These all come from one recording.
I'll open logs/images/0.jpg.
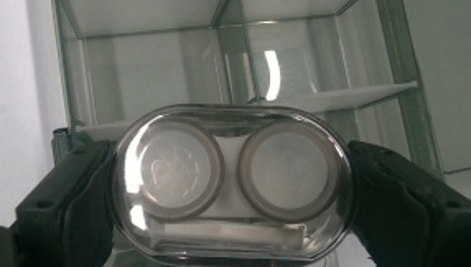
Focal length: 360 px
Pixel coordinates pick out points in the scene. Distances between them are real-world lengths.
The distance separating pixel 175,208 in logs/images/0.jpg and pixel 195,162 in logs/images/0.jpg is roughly 12 millimeters.
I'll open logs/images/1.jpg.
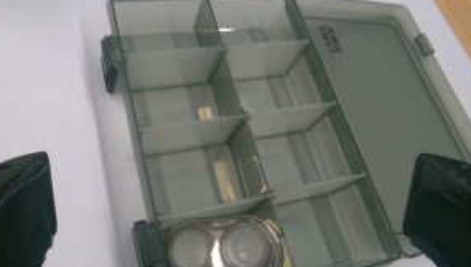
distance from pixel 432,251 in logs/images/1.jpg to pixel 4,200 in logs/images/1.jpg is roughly 91 millimeters
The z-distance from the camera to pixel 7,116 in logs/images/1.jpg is 208 millimeters.
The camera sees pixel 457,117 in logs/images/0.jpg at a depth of 192 millimeters.
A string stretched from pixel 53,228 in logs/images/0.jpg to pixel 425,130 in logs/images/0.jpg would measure 136 millimeters.
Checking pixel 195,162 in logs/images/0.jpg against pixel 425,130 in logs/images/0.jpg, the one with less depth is pixel 195,162 in logs/images/0.jpg.
